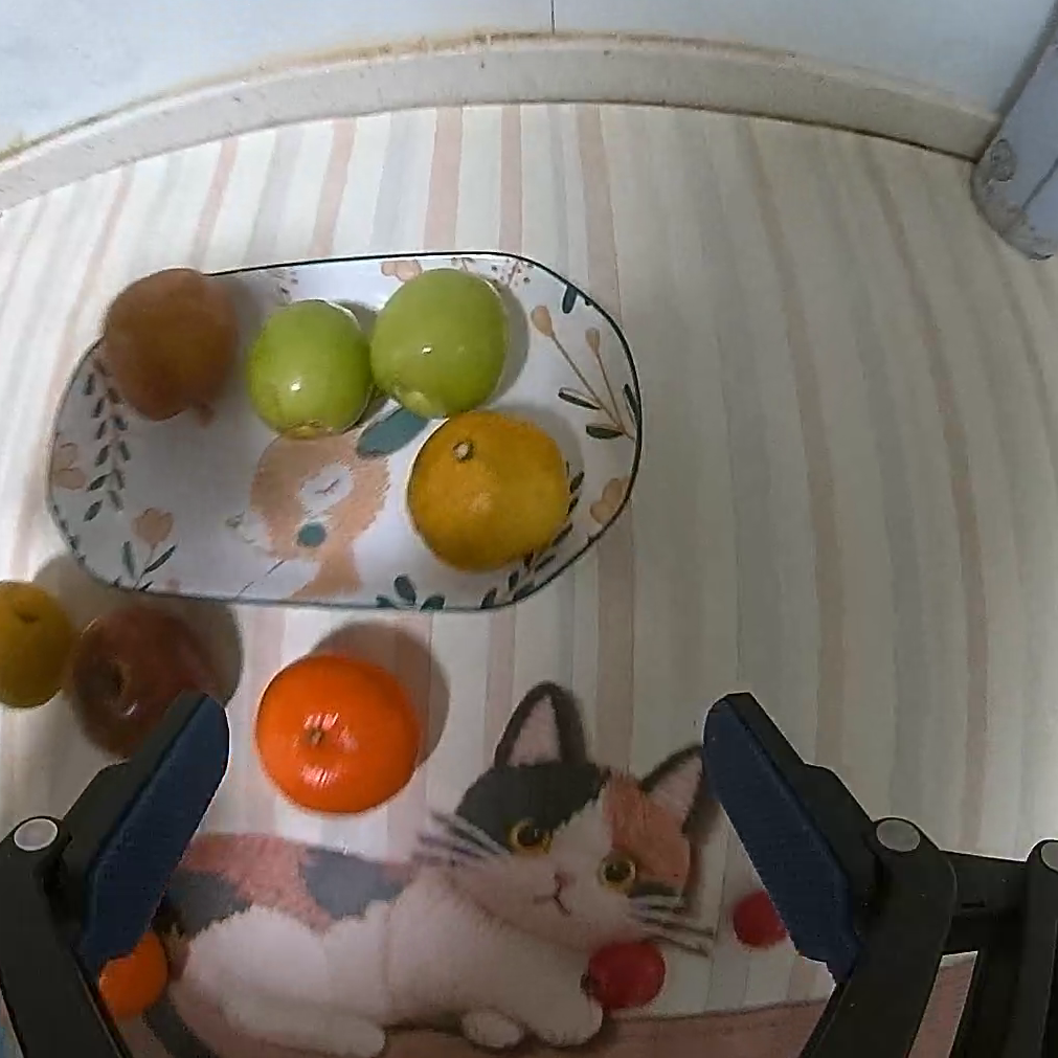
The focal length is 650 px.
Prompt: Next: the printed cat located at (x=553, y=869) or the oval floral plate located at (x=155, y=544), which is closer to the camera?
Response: the printed cat

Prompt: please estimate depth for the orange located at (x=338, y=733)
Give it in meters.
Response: around 0.211m

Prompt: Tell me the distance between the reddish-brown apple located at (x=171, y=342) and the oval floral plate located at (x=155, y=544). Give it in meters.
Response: around 0.093m

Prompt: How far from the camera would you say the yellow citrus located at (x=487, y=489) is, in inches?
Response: around 8.2in

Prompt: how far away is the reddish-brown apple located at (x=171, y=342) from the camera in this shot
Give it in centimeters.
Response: around 24.4cm

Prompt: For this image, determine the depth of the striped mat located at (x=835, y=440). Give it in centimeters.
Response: around 26.1cm

